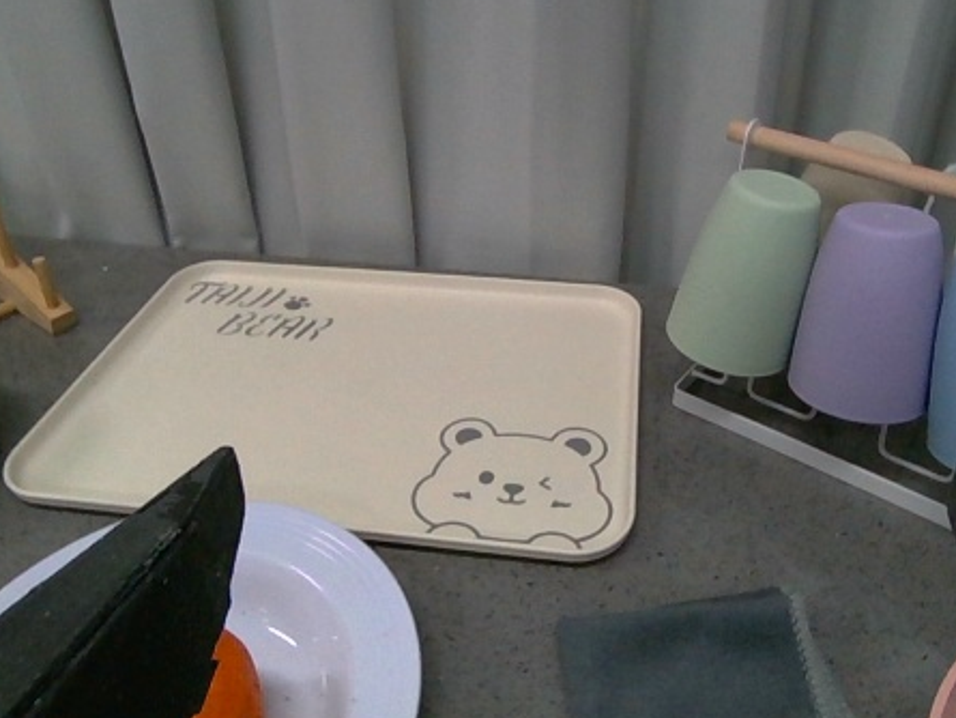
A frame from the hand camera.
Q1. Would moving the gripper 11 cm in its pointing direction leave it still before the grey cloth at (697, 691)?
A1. Yes

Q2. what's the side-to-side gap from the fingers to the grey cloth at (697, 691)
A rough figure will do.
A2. Right by 3 in

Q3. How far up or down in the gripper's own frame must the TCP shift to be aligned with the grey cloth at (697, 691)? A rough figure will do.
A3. Down by 11 in

